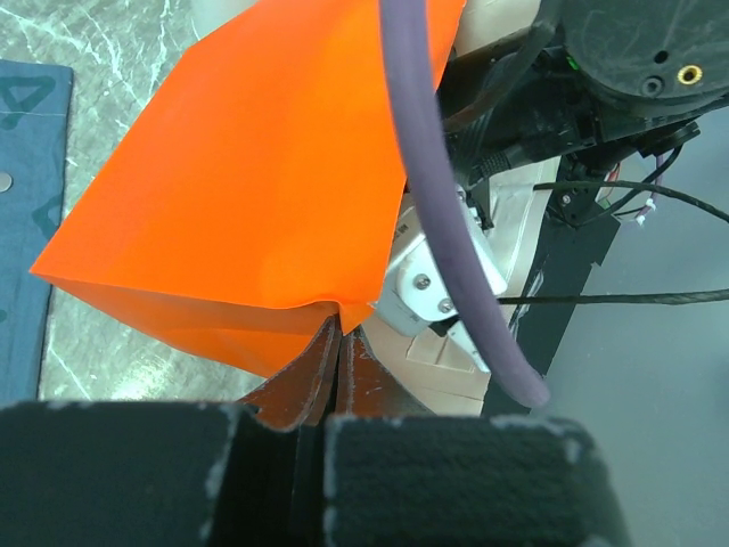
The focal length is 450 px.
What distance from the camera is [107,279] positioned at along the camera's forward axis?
0.188 metres

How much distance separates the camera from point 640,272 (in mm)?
504

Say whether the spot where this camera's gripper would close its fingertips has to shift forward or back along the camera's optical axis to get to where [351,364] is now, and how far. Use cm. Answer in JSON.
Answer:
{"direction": "back", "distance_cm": 4.7}

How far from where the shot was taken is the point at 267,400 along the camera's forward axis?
0.080 metres

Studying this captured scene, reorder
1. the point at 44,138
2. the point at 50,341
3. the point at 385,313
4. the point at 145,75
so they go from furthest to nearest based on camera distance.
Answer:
the point at 145,75 > the point at 44,138 > the point at 50,341 > the point at 385,313

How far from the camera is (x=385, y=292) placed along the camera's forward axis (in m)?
0.158

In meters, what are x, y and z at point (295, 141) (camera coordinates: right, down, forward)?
(-0.026, -0.052, 0.172)

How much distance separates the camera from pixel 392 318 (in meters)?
0.164

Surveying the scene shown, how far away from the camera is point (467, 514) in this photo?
2.9cm

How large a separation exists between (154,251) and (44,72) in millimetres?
322

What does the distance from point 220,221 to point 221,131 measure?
50mm

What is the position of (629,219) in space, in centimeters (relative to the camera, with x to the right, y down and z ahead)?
(31.2, -6.7, 51.8)

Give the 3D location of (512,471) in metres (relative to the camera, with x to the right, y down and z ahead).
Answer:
(0.010, 0.014, 0.031)

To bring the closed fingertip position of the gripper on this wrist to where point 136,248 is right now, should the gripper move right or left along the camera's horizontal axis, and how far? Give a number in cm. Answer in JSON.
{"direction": "left", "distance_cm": 9.1}

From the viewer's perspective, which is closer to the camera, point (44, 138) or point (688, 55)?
point (688, 55)

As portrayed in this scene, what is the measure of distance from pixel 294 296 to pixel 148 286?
2.76 inches

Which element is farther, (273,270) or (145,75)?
(145,75)

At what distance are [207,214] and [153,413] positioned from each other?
15.6 centimetres

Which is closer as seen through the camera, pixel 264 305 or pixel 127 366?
pixel 264 305

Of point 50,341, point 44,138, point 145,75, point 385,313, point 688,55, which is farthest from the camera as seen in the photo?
point 145,75

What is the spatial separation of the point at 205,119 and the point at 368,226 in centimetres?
11.6

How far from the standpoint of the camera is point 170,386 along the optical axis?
35.2 cm

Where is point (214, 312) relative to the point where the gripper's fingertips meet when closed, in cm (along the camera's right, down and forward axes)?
(-5.0, -0.4, 1.8)

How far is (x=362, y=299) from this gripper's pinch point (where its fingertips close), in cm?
2.1

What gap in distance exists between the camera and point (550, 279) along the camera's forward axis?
467 mm

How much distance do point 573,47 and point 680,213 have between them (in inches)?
21.78

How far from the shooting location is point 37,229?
35.1 centimetres
